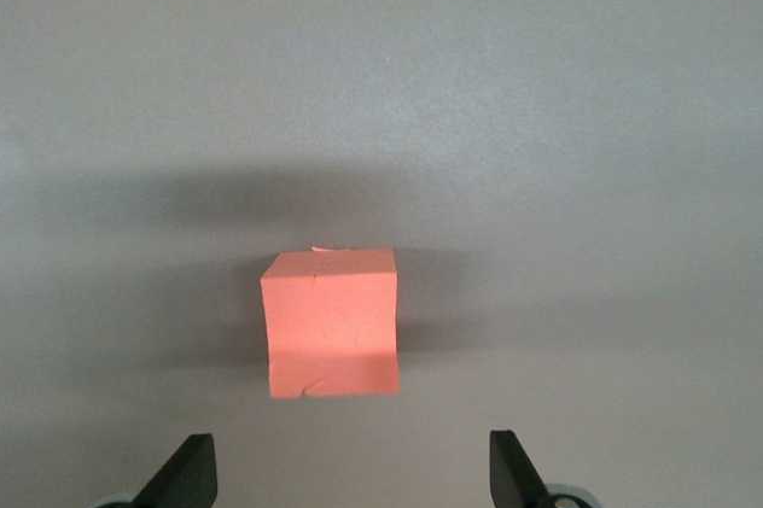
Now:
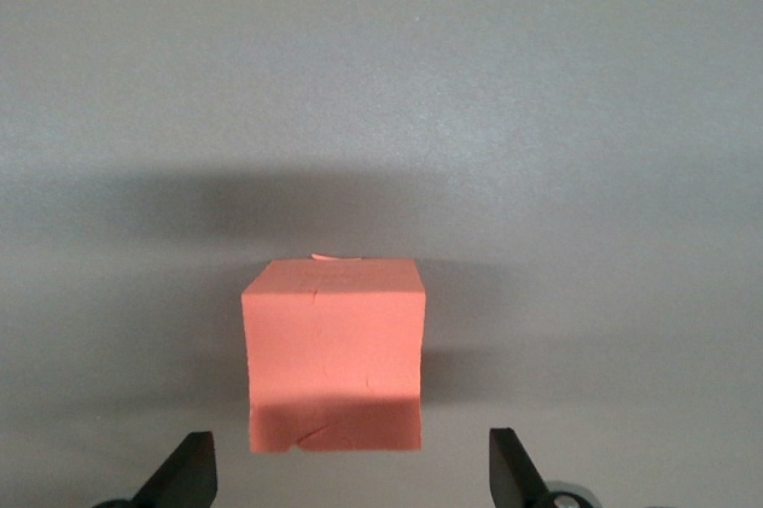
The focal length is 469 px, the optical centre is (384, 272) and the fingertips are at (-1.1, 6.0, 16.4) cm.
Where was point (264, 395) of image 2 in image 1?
[280, 354]
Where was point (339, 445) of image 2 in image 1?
[338, 391]
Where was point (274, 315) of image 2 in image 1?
[285, 294]
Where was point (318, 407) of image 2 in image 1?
[320, 362]
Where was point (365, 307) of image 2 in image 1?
[352, 285]
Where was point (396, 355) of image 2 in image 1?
[377, 321]
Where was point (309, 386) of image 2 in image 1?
[313, 346]
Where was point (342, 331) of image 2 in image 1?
[336, 304]
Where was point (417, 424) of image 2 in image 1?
[395, 373]
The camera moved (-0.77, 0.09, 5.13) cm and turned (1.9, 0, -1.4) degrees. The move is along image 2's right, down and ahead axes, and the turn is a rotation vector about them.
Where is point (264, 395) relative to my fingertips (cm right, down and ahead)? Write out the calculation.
Match in image 1: (280, 354)
Lens distortion: small
Corrected for the turn = (280, 354) rotated by (-1.9, 0, 1.4) degrees = (277, 368)
Shift in y = 368 - 395 = -27 px
Pixels from centre = 368 - 272 = 96 px
Depth = (focal length * move down - pixels from centre * move ahead) / shift = (469 * 0.09 - 96 * 5.13) / (-27) = (42.21 - 492.48) / (-27) = -450.27 / (-27) = 16.7 cm
Right of the camera = (x - centre x) * depth / focal length = (264 - 384) * 16.7 / 469 = -4.3 cm
Down from the camera = (y - centre y) * depth / focal length = (395 - 272) * 16.7 / 469 = 4.4 cm
From the fingertips = (right, down, depth) - fingertips = (-4.3, 4.4, 16.7) - (-1.1, 6.0, 16.4) = (-3.2, -1.6, 0.3) cm
Between the fingers? maybe
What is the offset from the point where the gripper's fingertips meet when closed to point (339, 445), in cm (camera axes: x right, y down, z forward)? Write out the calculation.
Match in image 1: (338, 391)
Lens distortion: small
Corrected for the turn = (338, 391) rotated by (-1.9, 0, 1.4) degrees = (334, 407)
Shift in y = 407 - 445 = -38 px
Pixels from centre = 407 - 272 = 135 px
Depth = (focal length * move down - pixels from centre * move ahead) / shift = (469 * 0.09 - 135 * 5.13) / (-38) = (42.21 - 692.55) / (-38) = -650.34 / (-38) = 17.1 cm
Right of the camera = (x - centre x) * depth / focal length = (339 - 384) * 17.1 / 469 = -1.6 cm
Down from the camera = (y - centre y) * depth / focal length = (445 - 272) * 17.1 / 469 = 6.3 cm
From the fingertips = (right, down, depth) - fingertips = (-1.6, 6.3, 17.1) - (-1.1, 6.0, 16.4) = (-0.5, 0.3, 0.7) cm
Between the fingers? maybe
